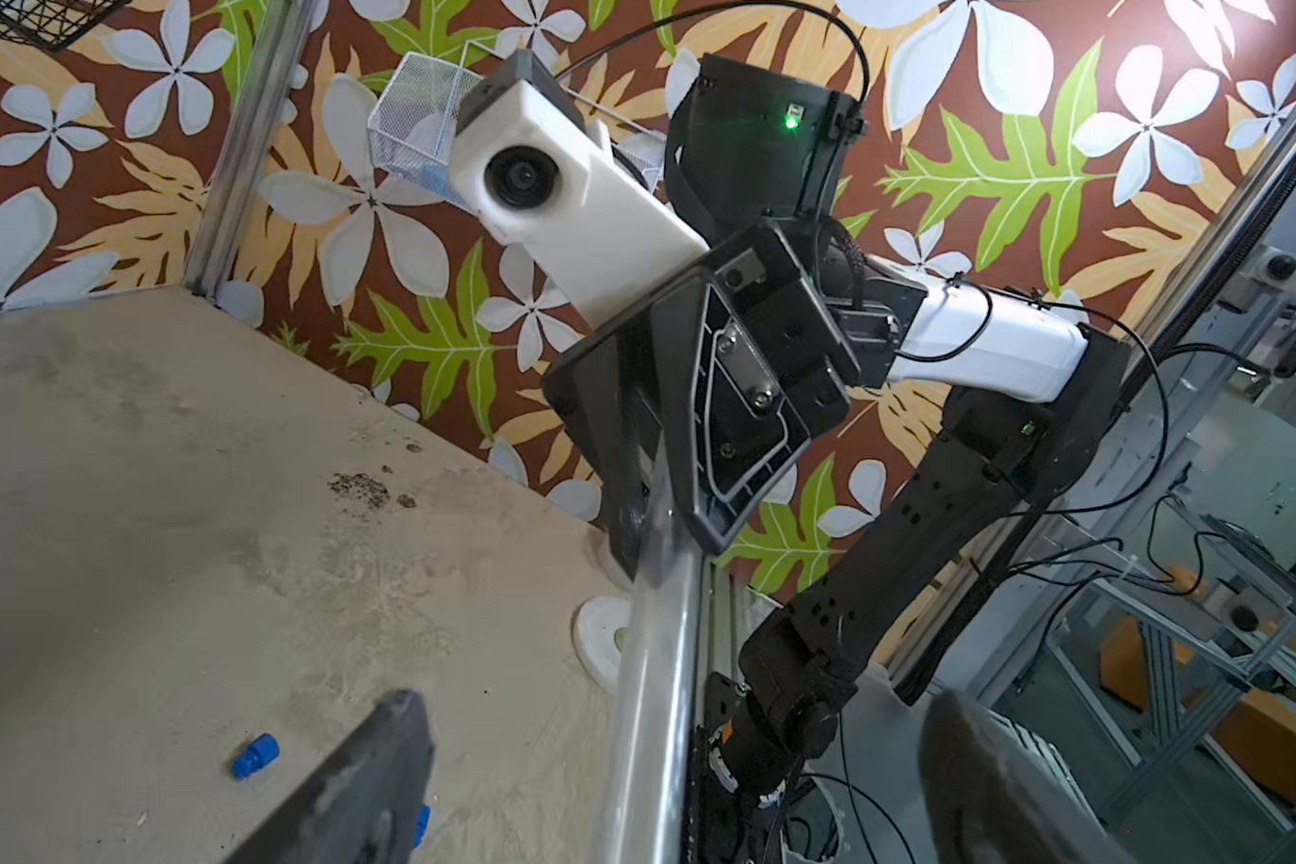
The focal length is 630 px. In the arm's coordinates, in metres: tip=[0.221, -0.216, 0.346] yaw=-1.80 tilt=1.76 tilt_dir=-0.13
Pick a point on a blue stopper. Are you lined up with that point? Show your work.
Blue stopper: pixel (262, 752)
Where the gripper would land if lowered vertically: (632, 804)
Offset right in the picture ≈ -0.113 m
Offset up in the picture ≈ 0.228 m
Picture right, in the arm's axes = (cos(yaw), sin(yaw)) = (cos(-1.80), sin(-1.80)) = (-0.227, -0.974)
Picture up, in the arm's axes = (-sin(yaw), cos(yaw)) = (0.974, -0.227)
Move = offset right * picture right + offset up * picture up = -0.113 * (-0.227, -0.974) + 0.228 * (0.974, -0.227) = (0.248, 0.058) m
Goal = tip + move = (0.221, -0.216) + (0.248, 0.058) = (0.469, -0.158) m
Distance to move = sqrt(0.248^2 + 0.058^2) = 0.255 m
Lined up (within 0.02 m)? 0.255 >= 0.02, so no
